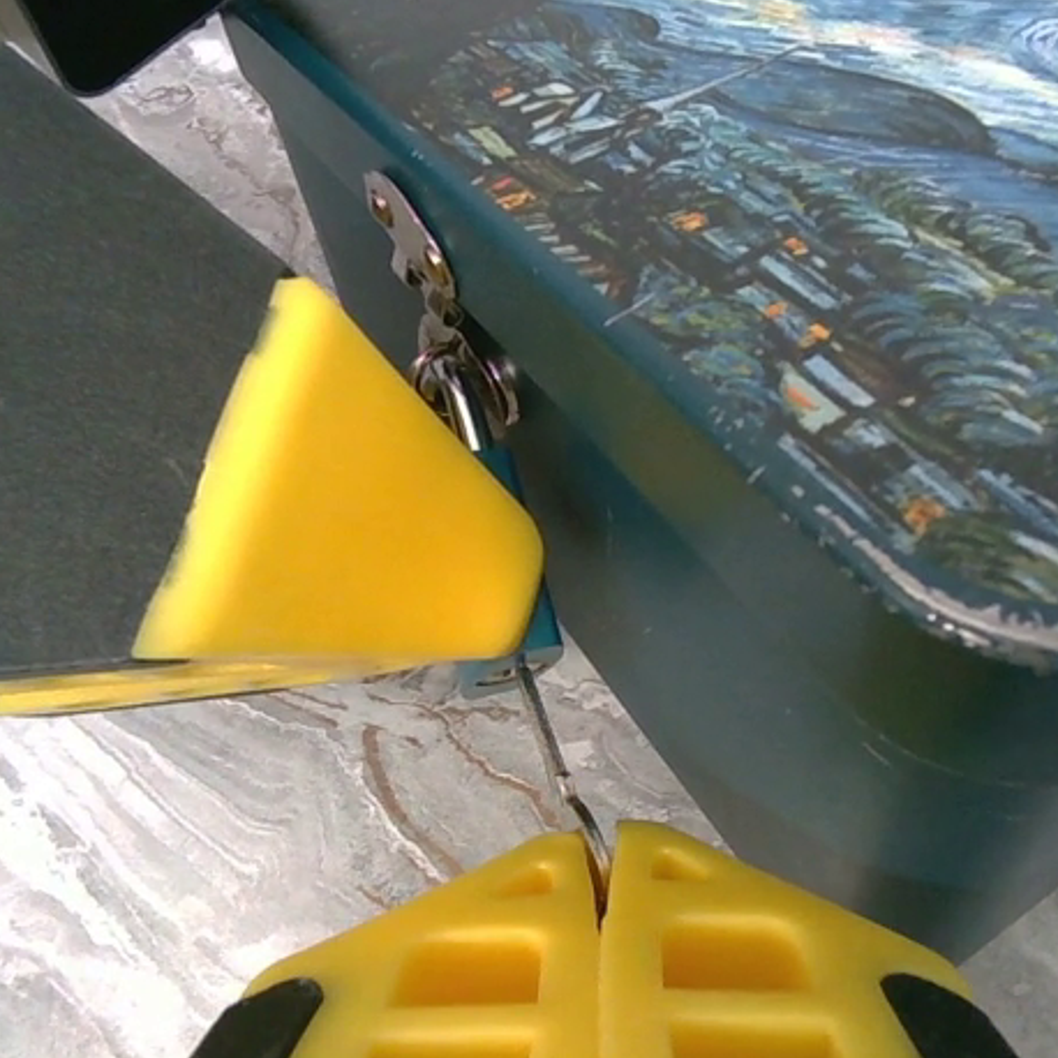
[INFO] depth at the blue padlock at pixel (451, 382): 0.111 m
